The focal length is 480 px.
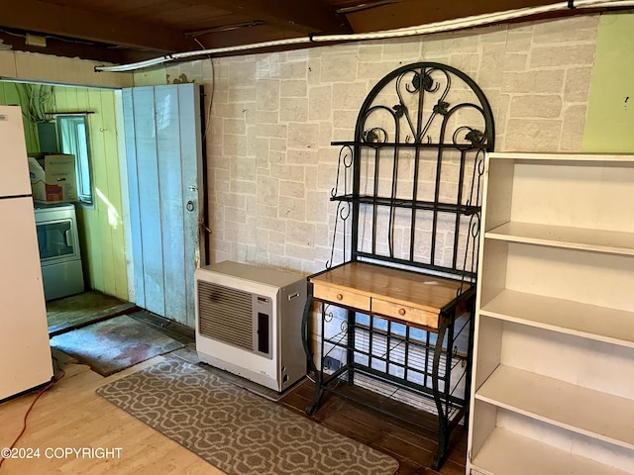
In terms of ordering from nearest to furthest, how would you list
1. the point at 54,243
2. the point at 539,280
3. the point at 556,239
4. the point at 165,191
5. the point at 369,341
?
the point at 556,239 → the point at 539,280 → the point at 369,341 → the point at 165,191 → the point at 54,243

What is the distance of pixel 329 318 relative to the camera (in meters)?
3.10

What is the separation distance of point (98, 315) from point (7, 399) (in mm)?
1392

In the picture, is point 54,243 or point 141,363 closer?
point 141,363

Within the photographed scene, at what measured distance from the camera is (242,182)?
3.46 metres

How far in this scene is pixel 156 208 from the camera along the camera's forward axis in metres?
3.95

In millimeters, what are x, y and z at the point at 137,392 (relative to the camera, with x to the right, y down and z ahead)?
(-1114, 961, 2963)

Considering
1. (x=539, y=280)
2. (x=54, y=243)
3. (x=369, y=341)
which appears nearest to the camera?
(x=539, y=280)

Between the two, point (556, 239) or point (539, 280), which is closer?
point (556, 239)

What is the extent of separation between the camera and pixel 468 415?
8.41ft

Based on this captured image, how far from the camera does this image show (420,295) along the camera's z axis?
2297mm

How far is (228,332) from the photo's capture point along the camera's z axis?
10.3 feet

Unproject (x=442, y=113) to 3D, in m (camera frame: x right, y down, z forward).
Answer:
(0.65, -0.64, 2.46)

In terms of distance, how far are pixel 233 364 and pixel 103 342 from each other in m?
1.22

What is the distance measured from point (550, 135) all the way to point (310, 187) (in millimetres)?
1425

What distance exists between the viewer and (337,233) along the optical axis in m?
2.99

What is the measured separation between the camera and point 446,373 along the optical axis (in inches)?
97.0

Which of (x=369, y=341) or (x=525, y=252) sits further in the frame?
(x=369, y=341)

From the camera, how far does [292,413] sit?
2777 millimetres

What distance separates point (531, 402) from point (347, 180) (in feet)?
5.03

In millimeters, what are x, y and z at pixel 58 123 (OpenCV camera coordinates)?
(-2613, -1158, 4840)

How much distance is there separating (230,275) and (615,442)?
2193 millimetres

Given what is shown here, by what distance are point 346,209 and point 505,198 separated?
3.27ft
